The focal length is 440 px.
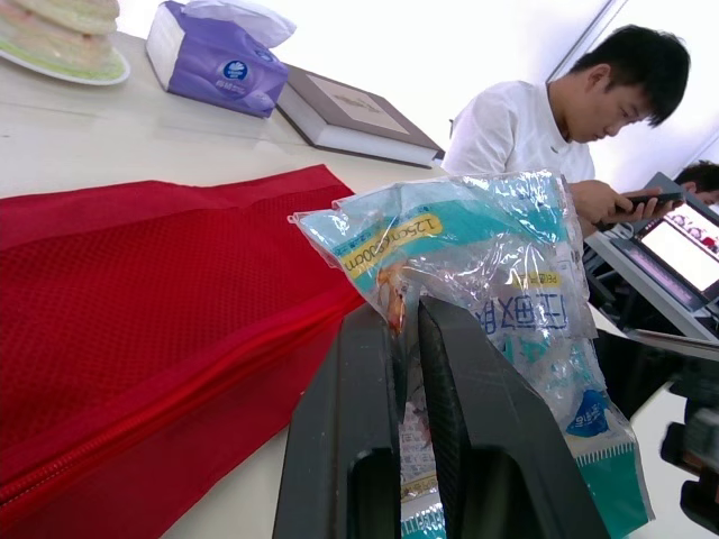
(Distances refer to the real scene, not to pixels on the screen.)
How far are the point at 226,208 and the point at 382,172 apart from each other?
12.23 inches

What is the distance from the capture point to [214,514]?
17.4 cm

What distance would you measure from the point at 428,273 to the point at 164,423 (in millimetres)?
138

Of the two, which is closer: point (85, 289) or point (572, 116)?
point (85, 289)

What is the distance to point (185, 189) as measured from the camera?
1.008ft

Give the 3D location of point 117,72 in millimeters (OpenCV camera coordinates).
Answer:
(-205, -169, 368)

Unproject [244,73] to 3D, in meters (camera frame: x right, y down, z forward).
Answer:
(-0.121, -0.207, 0.456)

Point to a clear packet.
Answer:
(483, 253)

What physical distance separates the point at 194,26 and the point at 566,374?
1.479ft

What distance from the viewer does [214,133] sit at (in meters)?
0.412

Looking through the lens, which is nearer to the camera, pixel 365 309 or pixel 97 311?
pixel 365 309

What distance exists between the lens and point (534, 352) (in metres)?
0.110

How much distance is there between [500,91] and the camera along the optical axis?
0.945 meters

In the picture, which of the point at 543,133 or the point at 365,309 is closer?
the point at 365,309

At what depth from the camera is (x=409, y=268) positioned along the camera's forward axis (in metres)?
0.100

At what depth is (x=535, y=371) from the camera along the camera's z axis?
0.110 m

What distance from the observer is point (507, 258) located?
11.2cm

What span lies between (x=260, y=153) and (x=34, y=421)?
0.328 meters
